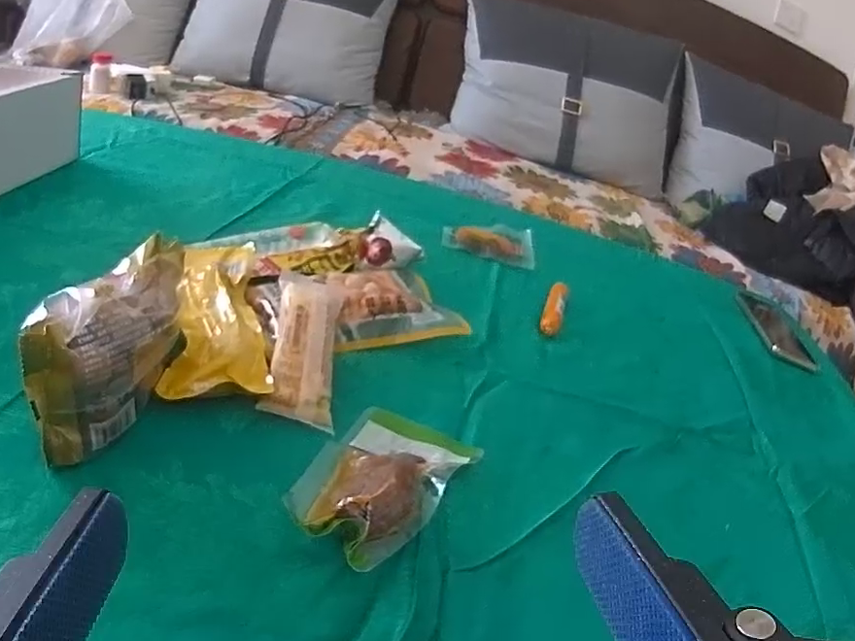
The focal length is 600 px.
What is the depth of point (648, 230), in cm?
108.0
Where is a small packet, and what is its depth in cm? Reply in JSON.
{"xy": [377, 482], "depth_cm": 26.2}
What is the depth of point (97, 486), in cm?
25.7
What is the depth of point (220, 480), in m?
0.28
